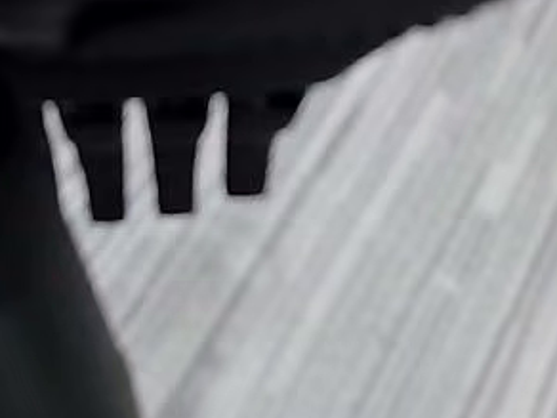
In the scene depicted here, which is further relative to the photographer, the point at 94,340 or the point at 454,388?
the point at 454,388

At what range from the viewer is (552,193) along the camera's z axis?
787mm

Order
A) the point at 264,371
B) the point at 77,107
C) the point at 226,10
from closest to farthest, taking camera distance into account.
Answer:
1. the point at 226,10
2. the point at 77,107
3. the point at 264,371

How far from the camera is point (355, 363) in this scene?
0.64 m

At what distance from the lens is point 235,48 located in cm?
6.3

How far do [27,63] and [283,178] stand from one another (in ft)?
1.94

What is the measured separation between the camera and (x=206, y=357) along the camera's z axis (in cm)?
57.2

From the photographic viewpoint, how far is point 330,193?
66.7cm

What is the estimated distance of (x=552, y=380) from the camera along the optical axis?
2.384 ft

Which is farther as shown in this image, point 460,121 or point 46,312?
point 460,121

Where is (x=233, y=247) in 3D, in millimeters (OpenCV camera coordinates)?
(-49, 40, 608)

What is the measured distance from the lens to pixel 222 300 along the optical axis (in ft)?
1.94

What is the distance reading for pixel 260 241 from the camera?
0.62 m

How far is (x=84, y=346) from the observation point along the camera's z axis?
0.07 metres

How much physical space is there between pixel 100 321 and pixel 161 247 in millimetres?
513

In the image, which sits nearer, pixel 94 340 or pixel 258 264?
pixel 94 340

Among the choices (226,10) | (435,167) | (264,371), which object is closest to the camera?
(226,10)

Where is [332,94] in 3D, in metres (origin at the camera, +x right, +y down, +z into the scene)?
(0.060, -0.134, 0.695)

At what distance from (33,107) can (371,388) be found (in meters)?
0.62

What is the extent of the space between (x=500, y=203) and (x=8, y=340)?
29.69 inches

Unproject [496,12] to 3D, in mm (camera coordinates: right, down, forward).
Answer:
(275, -255, 814)

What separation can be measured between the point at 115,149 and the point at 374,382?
1.930 ft

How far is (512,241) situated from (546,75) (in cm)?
23.4
